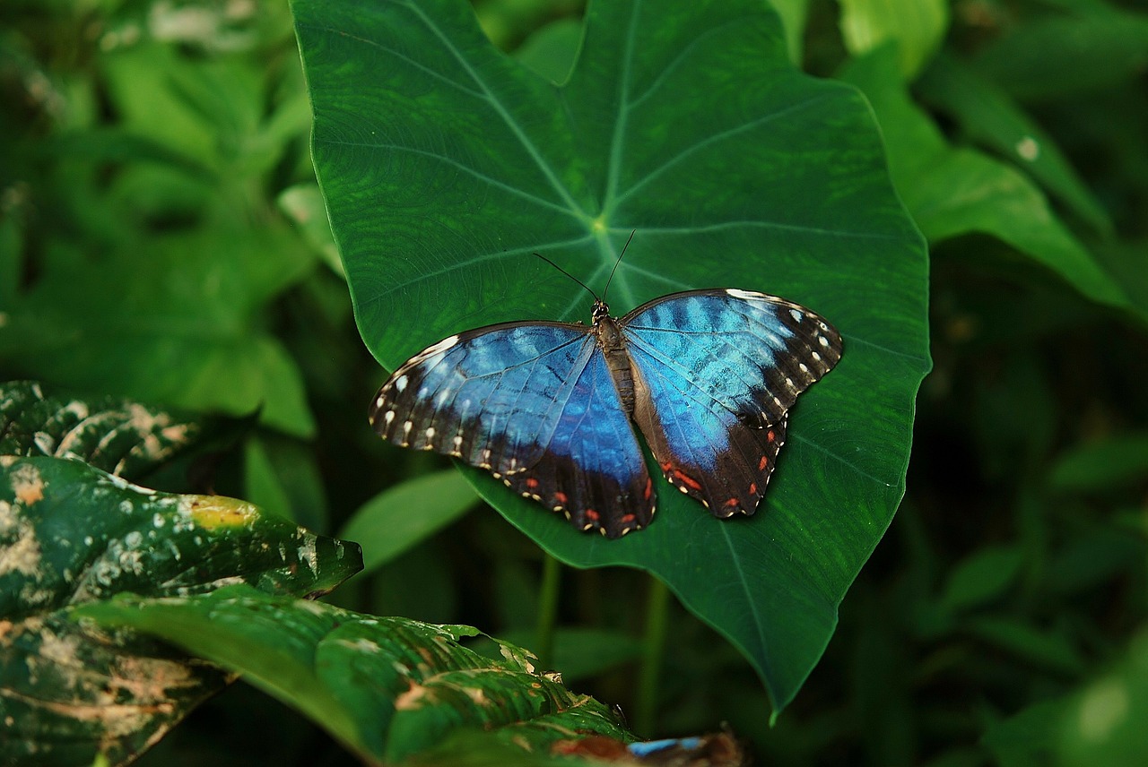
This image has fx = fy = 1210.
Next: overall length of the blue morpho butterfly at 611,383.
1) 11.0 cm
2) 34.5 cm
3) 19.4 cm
1) 11.0 cm
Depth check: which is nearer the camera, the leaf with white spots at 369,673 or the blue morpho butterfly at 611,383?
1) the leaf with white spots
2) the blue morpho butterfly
1) the leaf with white spots
